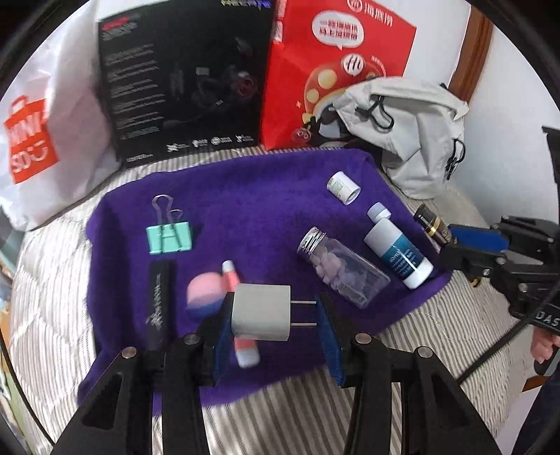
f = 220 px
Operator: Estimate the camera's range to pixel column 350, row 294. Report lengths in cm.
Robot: Around 17.2 centimeters.
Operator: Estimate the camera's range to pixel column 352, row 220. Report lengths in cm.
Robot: Around 23.6 centimeters.
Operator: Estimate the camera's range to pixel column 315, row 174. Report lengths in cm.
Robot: Around 25.9 centimeters.
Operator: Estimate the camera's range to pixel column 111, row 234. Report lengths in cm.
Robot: Around 16.7 centimeters.
